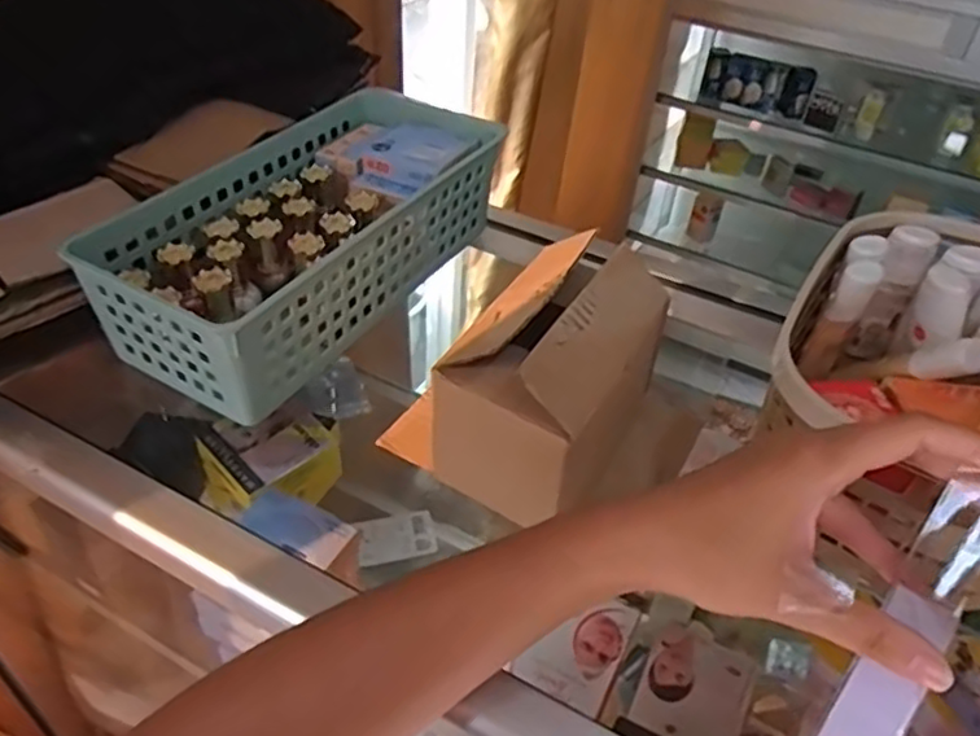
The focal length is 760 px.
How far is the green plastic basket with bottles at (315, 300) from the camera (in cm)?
52.5
